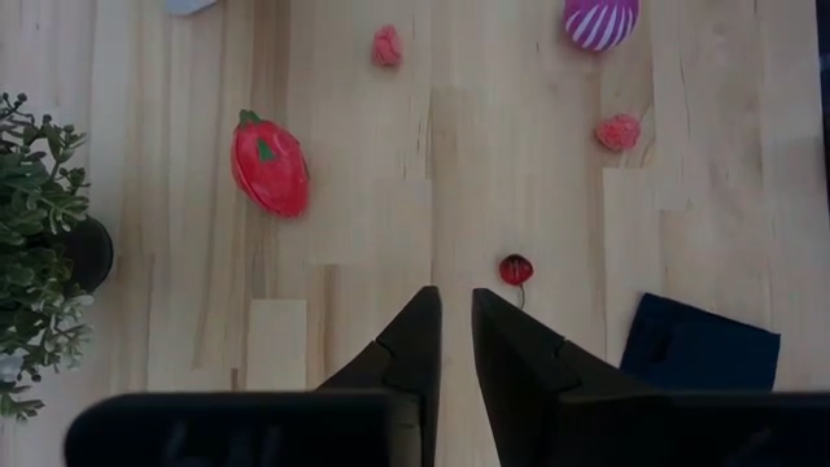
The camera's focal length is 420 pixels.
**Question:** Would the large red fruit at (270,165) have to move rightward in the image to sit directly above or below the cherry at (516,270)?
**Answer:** Yes.

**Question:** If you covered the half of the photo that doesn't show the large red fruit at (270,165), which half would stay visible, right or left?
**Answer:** Left.

